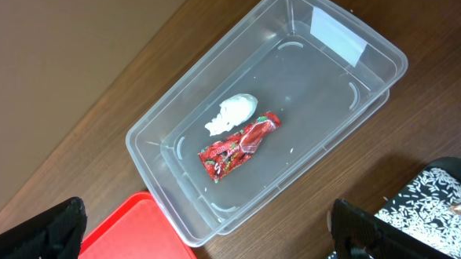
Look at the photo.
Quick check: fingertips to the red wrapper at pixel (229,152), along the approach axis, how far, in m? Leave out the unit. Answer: 0.264
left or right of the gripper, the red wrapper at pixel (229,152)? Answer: right
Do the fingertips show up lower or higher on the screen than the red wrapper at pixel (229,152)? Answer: lower
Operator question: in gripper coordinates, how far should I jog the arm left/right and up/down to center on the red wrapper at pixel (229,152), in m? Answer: 0.033 right, then 0.143 down
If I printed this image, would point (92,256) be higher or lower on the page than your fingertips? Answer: lower
